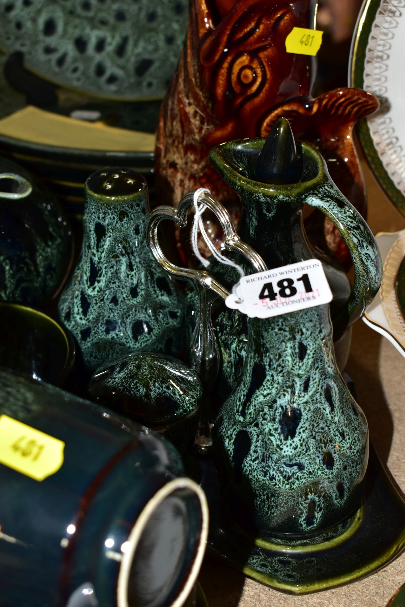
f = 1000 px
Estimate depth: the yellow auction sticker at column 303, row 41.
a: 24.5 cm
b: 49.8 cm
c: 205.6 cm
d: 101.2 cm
b
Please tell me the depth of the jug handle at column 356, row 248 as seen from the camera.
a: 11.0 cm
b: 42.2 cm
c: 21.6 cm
b
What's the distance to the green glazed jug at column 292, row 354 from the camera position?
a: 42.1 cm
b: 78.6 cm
a
